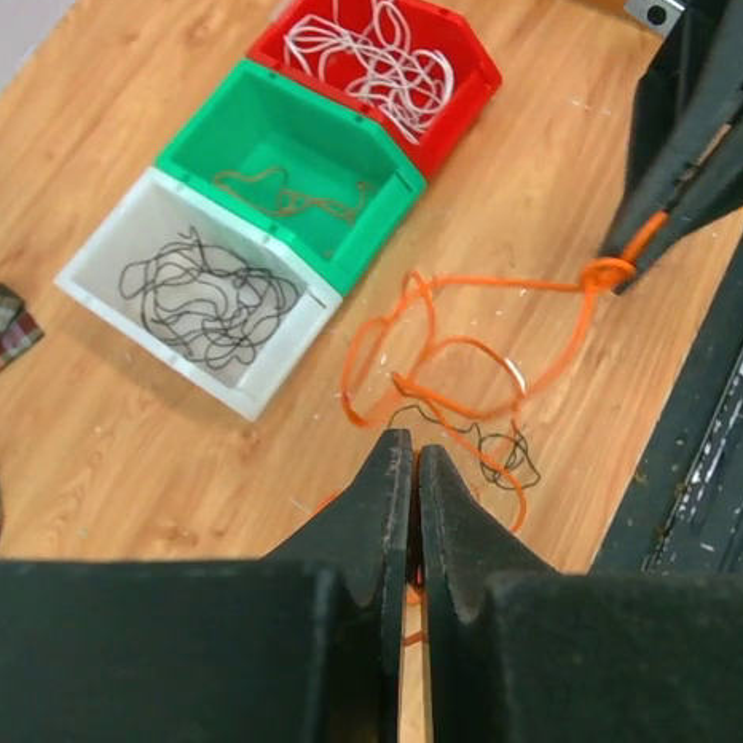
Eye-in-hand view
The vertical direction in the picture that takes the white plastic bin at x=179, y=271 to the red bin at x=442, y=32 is up.
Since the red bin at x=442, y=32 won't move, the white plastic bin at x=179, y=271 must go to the right in the image to meet it.
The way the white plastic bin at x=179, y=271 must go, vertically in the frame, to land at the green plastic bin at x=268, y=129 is up.
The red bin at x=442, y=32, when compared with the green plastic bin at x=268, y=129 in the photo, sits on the right.
